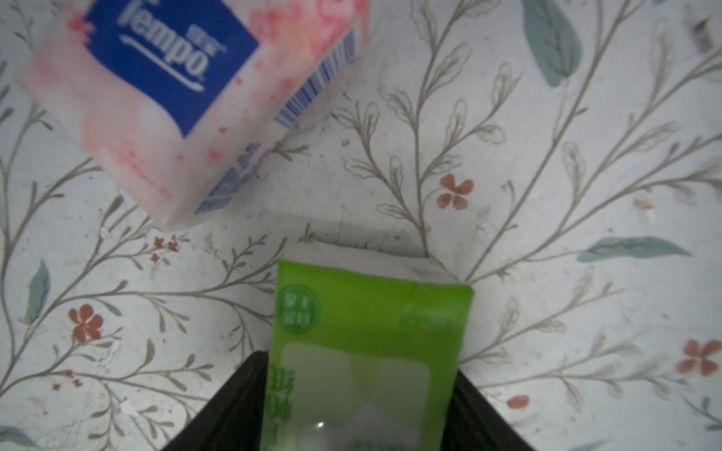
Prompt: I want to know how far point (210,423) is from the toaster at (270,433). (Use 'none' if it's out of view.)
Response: none

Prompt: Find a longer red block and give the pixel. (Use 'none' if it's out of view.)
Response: none

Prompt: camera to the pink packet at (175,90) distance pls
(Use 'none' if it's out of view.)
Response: roughly 0.062 m

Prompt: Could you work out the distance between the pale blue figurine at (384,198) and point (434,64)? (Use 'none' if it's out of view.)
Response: none

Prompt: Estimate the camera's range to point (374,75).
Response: roughly 0.089 m

